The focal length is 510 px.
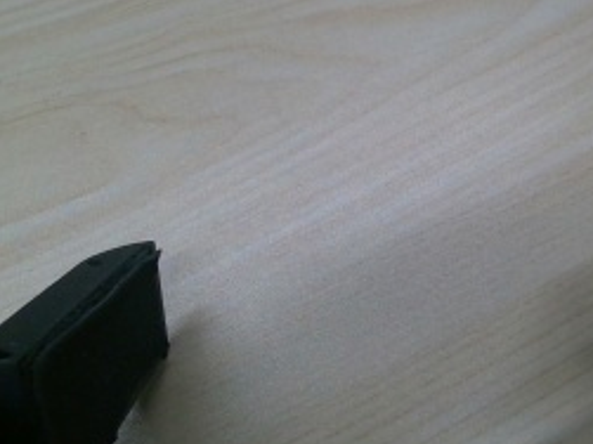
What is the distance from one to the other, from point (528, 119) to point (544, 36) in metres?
0.030

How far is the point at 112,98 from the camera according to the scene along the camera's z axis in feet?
0.449

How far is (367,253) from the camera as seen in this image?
0.109 metres

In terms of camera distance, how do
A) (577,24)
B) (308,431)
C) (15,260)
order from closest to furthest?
(308,431) → (15,260) → (577,24)

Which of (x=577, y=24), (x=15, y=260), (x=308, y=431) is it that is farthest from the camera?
(x=577, y=24)

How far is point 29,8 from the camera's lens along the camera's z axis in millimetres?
156

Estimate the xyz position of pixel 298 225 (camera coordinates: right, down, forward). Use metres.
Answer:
(0.001, 0.001, 0.114)

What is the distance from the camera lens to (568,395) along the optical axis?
0.298 feet

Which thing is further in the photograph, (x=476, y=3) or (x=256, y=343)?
(x=476, y=3)

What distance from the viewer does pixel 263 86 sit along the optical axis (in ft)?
0.442

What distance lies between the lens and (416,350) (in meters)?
0.098

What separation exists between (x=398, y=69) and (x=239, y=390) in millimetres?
89

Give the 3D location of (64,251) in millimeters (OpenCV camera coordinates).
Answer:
(-50, 7, 116)

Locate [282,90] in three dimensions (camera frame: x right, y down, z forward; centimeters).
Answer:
(-0.3, -3.3, 13.4)

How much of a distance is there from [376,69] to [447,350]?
75 millimetres

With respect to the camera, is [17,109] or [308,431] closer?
[308,431]

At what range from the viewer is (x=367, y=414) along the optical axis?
9.3 centimetres

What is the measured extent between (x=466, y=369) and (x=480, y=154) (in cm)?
5.2

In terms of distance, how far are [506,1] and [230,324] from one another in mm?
118

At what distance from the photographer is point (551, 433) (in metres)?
0.088

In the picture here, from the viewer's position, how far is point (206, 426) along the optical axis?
0.312ft

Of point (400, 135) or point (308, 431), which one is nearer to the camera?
point (308, 431)

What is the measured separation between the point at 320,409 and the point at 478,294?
4.0cm
